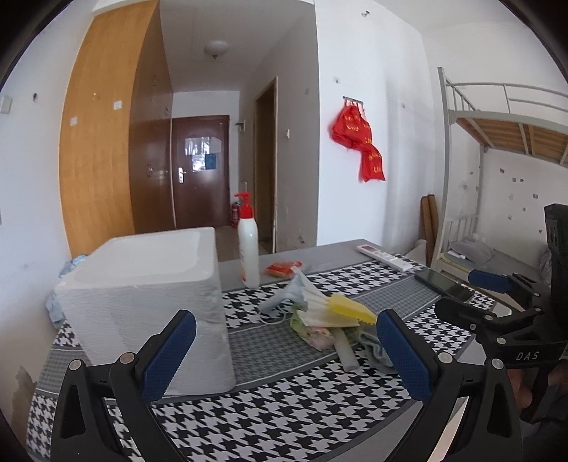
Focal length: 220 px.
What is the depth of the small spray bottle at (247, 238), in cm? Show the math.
Physical size ≈ 19.8 cm
Opposite edges: (244, 192), (252, 288)
Apparent size = √((252 − 244)² + (288 − 192)²) = 96 px
Depth = focal length × physical size ÷ apparent size = 220 × 19.8 ÷ 96 = 45.4 cm
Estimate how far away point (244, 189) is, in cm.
337.3
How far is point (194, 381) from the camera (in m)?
0.194
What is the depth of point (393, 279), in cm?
48.9
